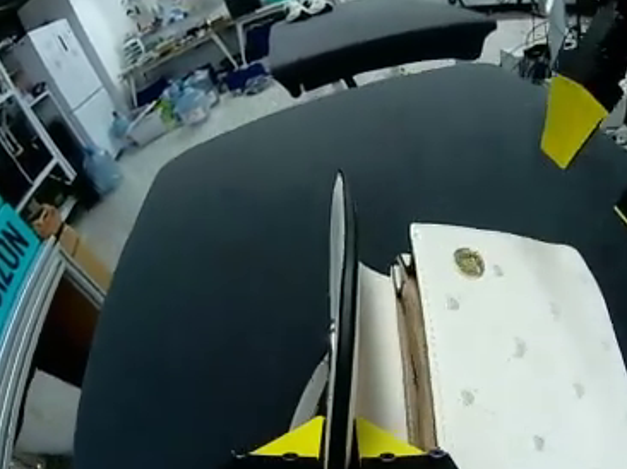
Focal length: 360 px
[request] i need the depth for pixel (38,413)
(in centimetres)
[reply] roughly 74.9 centimetres
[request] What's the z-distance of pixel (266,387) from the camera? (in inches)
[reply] roughly 10.3 inches
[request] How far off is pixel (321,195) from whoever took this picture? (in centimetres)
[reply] roughly 42.1 centimetres
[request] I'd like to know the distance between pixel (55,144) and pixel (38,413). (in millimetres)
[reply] roughly 2989 millimetres
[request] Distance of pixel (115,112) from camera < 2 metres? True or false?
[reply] false
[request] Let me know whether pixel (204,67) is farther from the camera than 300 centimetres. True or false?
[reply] true
